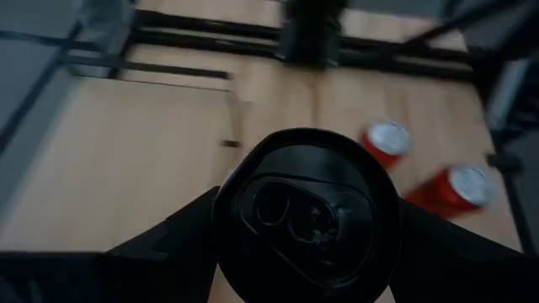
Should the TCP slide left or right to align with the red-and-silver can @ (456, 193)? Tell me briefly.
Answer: Measured against the claw, the red-and-silver can @ (456, 193) lies right.
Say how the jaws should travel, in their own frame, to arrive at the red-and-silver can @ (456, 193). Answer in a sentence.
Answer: It's 21.3 cm to the right, 10.1 cm down and 19.6 cm forward.
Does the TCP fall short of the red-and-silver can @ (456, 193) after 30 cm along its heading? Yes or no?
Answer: No
